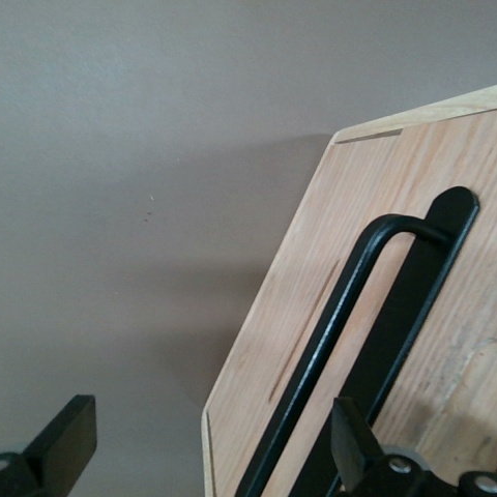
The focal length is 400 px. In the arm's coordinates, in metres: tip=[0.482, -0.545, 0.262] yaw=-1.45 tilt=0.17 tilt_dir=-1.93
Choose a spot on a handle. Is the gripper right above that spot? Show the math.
Handle: at (347, 304)
Where the gripper would land: (189, 245)
Gap right in the picture ~ 0.058 m
Gap up in the picture ~ 0.028 m, ignoring height (the point only appears below the landing spot because of the viewpoint)
Picture right, in the arm's axes = (cos(yaw), sin(yaw)) = (cos(-1.45), sin(-1.45)) = (0.121, -0.993)
Picture up, in the arm's axes = (-sin(yaw), cos(yaw)) = (0.993, 0.121)
Move = gap right * picture right + gap up * picture up = 0.058 * (0.121, -0.993) + 0.028 * (0.993, 0.121) = (0.035, -0.054) m
New position = tip + move = (0.482, -0.545) + (0.035, -0.054) = (0.517, -0.599) m
Length of the move = sqrt(0.035**2 + (-0.054)**2) = 0.064 m
Lined up (within 0.02 m)? 0.064 >= 0.02, so no
